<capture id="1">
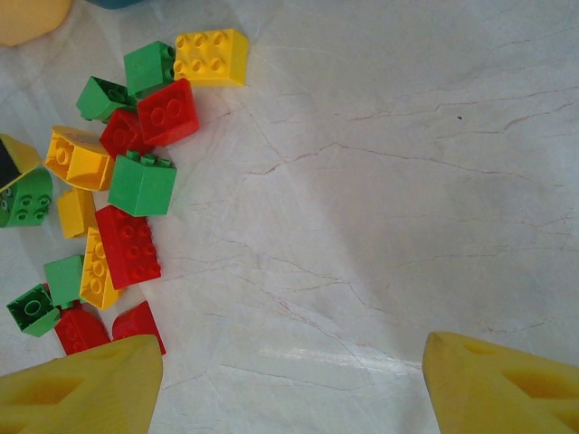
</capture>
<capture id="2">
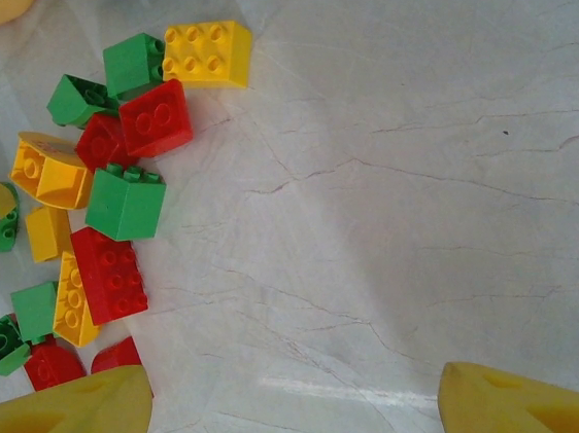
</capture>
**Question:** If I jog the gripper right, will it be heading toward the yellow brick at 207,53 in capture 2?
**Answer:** Nope.

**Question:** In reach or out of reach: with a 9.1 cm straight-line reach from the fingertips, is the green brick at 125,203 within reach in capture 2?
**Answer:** Nope.

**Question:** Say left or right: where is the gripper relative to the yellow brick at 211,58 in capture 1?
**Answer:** Right.

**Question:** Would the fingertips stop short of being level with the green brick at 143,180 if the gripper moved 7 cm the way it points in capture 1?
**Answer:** Yep.

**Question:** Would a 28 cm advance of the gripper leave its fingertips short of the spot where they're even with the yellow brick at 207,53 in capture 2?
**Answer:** Nope.

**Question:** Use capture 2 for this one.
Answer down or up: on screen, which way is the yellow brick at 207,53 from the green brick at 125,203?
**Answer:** Up.

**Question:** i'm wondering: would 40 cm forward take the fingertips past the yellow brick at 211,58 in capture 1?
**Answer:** Yep.

